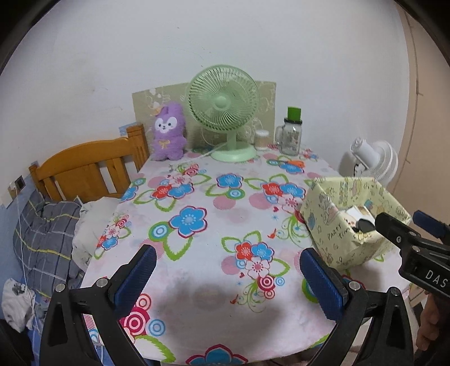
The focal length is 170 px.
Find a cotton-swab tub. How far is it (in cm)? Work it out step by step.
Location: (261, 139)
Endpoints: (261, 129), (261, 150)
Apparent span = 150 − 129 = 21 px
Actual span ≈ 8.4 cm
Depth = focal length × actual span / apparent span = 170 × 8.4 / 21 = 68.0 cm
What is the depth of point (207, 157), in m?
0.633
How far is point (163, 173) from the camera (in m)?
0.551
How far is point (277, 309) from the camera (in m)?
0.205
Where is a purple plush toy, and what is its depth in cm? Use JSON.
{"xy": [168, 132], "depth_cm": 57.6}
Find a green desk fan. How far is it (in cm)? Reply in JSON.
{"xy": [223, 112], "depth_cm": 45.4}
